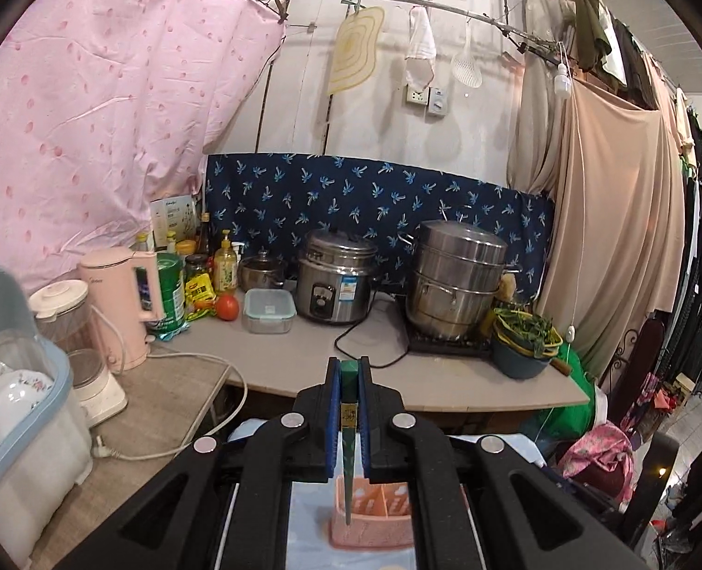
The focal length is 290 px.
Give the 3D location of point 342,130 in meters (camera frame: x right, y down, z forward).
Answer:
(-0.033, -0.622, 1.031)

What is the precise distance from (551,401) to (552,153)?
3.126 ft

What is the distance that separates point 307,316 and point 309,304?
0.049 meters

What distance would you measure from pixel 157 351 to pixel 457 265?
30.99 inches

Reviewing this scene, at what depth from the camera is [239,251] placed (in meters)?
1.053

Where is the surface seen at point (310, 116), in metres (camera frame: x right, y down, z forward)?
(-0.161, -0.687, 1.008)

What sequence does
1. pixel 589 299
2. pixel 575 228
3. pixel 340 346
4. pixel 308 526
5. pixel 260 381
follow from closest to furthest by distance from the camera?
pixel 308 526 < pixel 260 381 < pixel 340 346 < pixel 575 228 < pixel 589 299

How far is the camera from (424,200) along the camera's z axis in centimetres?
101.0

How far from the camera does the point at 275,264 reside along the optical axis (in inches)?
39.94

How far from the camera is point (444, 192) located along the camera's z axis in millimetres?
997

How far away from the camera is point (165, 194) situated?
816 mm

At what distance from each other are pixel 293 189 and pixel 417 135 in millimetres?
550

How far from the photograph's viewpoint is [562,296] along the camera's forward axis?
0.941m

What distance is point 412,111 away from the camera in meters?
0.998

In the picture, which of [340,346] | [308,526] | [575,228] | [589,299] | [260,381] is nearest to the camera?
[308,526]

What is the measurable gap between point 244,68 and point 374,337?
43.48 inches

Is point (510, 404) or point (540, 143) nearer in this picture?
point (510, 404)

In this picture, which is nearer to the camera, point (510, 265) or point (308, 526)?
point (308, 526)

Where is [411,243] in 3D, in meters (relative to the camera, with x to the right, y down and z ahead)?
(0.232, -0.162, 1.080)

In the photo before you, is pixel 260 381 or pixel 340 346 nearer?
pixel 260 381

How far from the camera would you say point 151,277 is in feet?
1.579

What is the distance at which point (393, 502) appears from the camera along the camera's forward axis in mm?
324

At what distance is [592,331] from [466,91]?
1.249 meters
